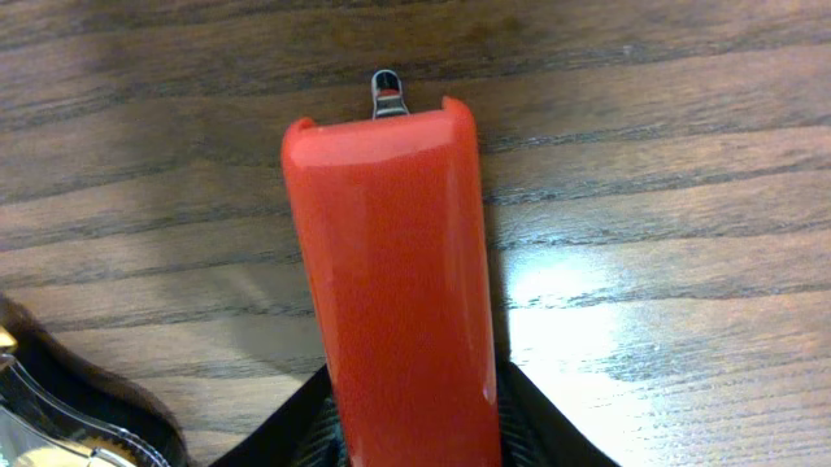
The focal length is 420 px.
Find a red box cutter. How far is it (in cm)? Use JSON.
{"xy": [382, 173], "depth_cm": 4.7}
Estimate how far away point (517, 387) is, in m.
0.08
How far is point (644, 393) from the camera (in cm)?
10.1
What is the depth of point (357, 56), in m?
0.07
